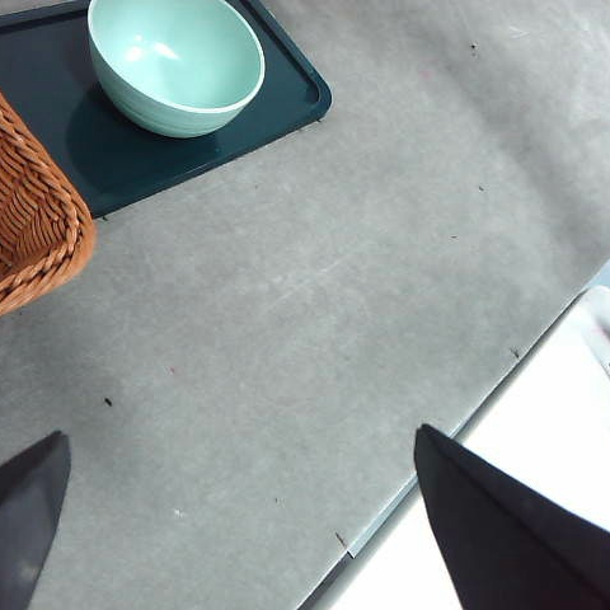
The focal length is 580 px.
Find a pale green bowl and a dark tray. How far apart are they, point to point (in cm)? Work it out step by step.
Pale green bowl: pixel (179, 64), depth ≈ 44.7 cm
Dark tray: pixel (33, 51), depth ≈ 41.1 cm
Offset across the image ≈ 10.0 cm
Depth offset = 44.7 - 41.1 = 3.6 cm
Total distance = √(offset across the image² + depth offset²) = √(10.0² + 3.6²) = 10.6 cm
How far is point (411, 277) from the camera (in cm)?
45.6
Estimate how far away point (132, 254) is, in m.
0.374
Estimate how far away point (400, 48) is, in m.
0.575
